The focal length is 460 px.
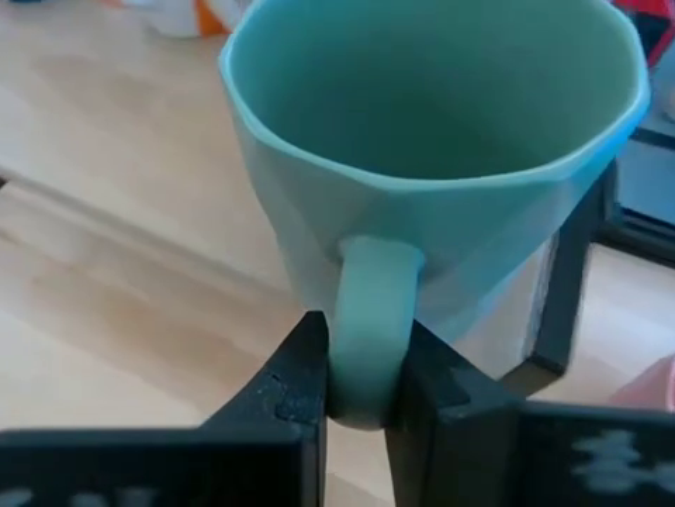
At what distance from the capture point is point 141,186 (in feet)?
0.641

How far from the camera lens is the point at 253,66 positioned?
10.5 cm

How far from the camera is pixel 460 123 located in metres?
0.142

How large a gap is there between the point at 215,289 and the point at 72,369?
0.365 ft

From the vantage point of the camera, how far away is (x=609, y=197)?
0.369 meters

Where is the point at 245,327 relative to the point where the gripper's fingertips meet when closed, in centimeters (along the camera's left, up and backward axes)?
(6.8, -3.4, -21.3)

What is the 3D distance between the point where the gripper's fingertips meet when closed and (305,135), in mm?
57

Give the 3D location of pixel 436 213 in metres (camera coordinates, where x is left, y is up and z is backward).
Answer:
(-0.017, 0.007, -0.079)

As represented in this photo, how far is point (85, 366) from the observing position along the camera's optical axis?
0.981 ft

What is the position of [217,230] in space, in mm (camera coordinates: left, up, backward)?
(50, 10, -186)

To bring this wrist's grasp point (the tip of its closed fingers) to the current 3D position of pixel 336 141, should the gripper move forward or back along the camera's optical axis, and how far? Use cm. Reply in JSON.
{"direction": "forward", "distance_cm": 3.1}

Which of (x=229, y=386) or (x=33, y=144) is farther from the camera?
(x=229, y=386)

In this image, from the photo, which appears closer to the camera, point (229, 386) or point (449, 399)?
point (449, 399)

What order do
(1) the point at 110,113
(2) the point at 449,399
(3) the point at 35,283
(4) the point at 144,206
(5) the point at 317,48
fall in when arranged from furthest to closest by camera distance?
(3) the point at 35,283 > (1) the point at 110,113 > (4) the point at 144,206 > (5) the point at 317,48 > (2) the point at 449,399

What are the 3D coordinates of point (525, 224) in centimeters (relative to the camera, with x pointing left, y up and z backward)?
(-3.4, 0.5, -8.7)

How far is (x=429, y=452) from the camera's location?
0.065 meters

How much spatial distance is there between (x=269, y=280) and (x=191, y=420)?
6.37 inches

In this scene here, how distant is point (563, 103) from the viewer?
118mm

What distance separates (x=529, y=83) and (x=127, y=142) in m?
0.172

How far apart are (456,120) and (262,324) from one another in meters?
0.223

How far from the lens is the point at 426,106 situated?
142mm

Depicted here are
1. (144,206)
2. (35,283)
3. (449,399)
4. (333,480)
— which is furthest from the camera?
(35,283)

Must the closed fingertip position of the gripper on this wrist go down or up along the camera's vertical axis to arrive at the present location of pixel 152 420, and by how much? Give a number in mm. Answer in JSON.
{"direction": "down", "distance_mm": 89}

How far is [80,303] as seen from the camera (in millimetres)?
323

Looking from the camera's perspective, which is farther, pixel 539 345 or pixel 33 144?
pixel 33 144

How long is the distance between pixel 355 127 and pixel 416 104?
0.020m

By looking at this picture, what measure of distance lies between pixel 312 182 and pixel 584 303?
329 mm
